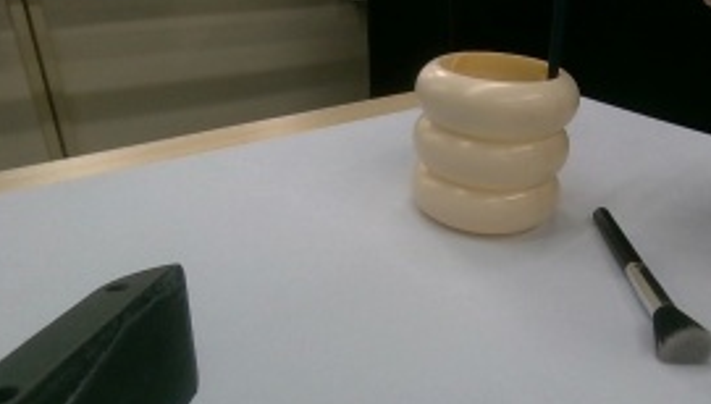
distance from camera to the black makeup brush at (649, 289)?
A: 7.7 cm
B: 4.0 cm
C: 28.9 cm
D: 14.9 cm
C
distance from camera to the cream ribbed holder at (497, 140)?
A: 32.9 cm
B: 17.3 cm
A
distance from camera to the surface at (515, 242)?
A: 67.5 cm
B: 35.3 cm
B
